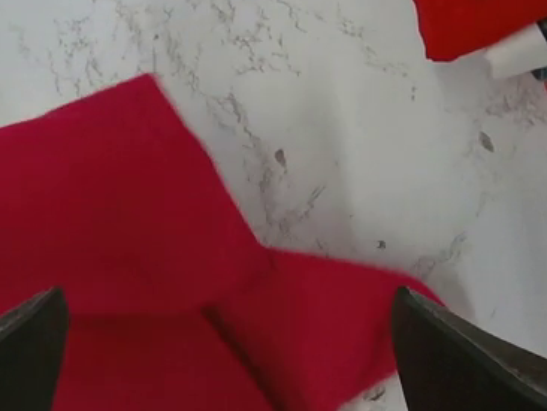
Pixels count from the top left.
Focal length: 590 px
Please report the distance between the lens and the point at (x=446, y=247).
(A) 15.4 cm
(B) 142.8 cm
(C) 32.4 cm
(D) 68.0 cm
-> C
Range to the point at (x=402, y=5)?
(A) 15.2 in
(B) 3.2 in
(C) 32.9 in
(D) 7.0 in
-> A
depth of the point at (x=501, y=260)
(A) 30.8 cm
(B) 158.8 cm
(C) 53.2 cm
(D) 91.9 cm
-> A
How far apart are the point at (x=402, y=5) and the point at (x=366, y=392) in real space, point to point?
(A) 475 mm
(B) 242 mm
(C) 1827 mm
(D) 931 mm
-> B
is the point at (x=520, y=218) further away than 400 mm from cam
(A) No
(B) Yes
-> A
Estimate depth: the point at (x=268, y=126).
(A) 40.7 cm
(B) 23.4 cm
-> A
